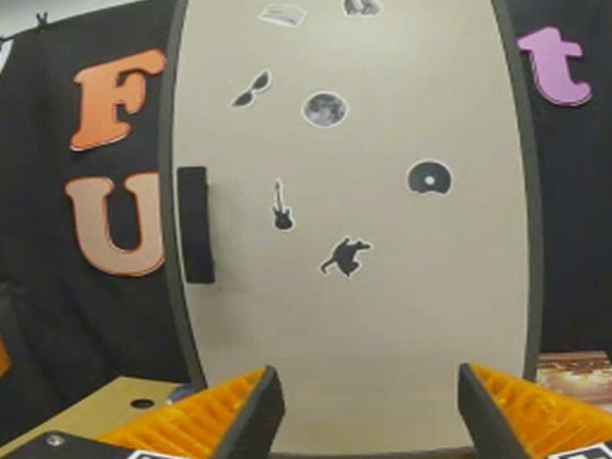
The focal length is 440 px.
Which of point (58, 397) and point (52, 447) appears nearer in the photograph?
point (52, 447)

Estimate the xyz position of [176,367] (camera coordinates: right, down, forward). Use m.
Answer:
(-0.365, 0.431, 1.100)

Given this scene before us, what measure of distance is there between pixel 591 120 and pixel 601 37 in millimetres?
322

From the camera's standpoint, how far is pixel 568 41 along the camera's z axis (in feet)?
2.992

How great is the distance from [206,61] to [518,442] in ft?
1.471

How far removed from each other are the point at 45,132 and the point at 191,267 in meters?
1.105

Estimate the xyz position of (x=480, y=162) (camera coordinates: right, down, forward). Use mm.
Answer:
(165, -72, 381)

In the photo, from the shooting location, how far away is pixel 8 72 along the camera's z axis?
3.896 ft

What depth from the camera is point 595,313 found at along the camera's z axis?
2.933ft

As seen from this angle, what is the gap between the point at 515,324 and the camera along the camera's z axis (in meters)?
0.381

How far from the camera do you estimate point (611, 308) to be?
88.5 cm

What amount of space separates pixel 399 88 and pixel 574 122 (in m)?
0.796

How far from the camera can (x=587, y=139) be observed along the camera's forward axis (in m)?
0.900

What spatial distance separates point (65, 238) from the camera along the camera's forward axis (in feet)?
3.767

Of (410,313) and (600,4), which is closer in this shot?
(410,313)

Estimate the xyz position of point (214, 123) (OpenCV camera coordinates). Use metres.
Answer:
(-0.094, -0.118, 0.414)

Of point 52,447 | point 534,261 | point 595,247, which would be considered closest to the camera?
point 52,447

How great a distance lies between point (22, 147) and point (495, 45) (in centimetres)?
137.6

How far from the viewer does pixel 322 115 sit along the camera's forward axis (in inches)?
15.74

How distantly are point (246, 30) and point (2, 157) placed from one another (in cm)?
121.9

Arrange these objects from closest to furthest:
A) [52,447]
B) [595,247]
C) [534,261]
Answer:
[52,447], [534,261], [595,247]

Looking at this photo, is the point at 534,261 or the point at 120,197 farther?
the point at 120,197

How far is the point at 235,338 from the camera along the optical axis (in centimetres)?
42.1
